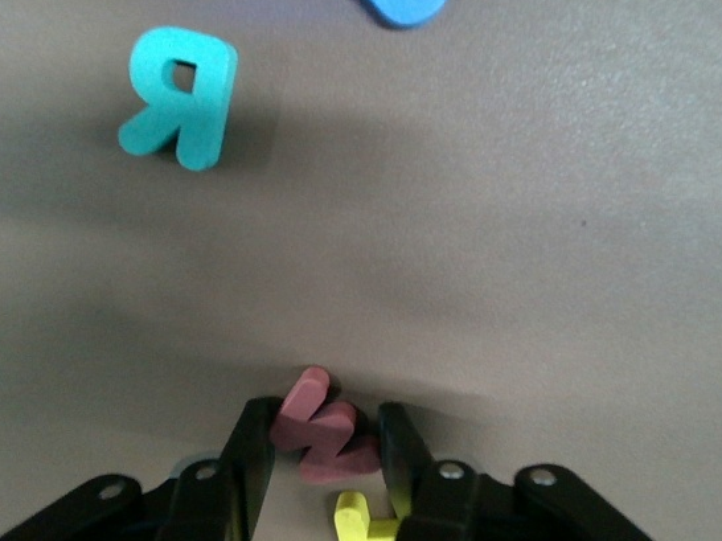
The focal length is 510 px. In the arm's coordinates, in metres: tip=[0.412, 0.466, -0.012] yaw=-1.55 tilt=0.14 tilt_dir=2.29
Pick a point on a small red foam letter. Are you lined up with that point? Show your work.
Small red foam letter: pixel (321, 433)
Going straight down, the gripper lands at: (328, 423)
Error right in the picture ~ 0.001 m
Error up in the picture ~ 0.008 m
Picture right, in the arm's axes = (cos(yaw), sin(yaw)) = (cos(-1.55), sin(-1.55)) = (0.021, -1.000)
Picture up, in the arm's axes = (-sin(yaw), cos(yaw)) = (1.000, 0.021)
Move = error right * picture right + error up * picture up = 0.001 * (0.021, -1.000) + 0.008 * (1.000, 0.021) = (0.008, -0.001) m
Target = tip + move = (0.412, 0.466) + (0.008, -0.001) = (0.420, 0.465) m
Distance to move = sqrt(0.008**2 + (-0.001)**2) = 0.008 m
Lined up (within 0.02 m)? 0.008 < 0.02, so yes
